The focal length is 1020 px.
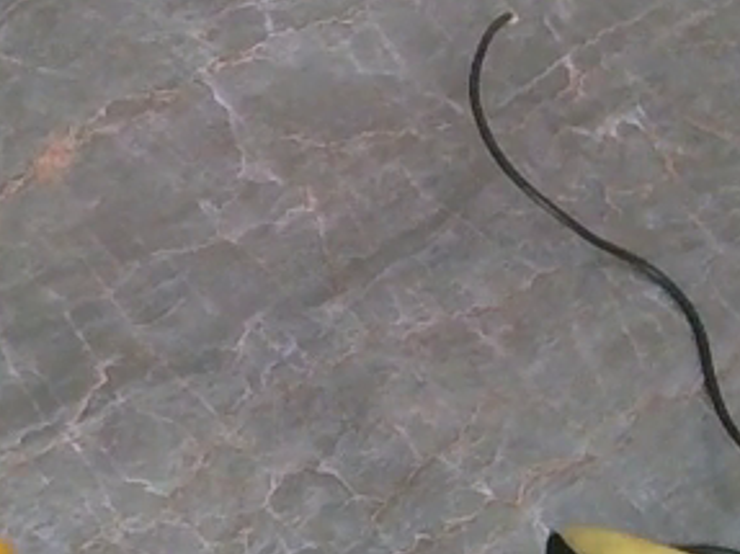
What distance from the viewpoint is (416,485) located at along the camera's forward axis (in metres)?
0.30

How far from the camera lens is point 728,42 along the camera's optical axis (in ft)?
1.37

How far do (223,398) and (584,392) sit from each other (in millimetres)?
115

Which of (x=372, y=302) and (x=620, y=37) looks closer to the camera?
(x=372, y=302)

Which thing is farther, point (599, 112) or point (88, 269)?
point (599, 112)

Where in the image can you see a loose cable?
(712, 377)

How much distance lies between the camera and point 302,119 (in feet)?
1.14

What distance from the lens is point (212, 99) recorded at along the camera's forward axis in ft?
1.12

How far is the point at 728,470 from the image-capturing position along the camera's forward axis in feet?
1.10

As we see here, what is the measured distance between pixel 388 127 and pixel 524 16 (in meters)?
0.08

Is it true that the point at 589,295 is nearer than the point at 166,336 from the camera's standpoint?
No

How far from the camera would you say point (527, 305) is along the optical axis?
34.0 centimetres

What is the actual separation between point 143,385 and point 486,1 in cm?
20.4

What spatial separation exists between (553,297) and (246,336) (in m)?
0.10

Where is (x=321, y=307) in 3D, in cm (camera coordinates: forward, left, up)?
(32.0, 1.6, -0.9)

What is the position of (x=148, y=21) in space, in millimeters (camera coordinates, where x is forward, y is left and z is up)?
(348, 79, 90)

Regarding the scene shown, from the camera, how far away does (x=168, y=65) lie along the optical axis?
343mm

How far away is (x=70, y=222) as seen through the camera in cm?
30.9
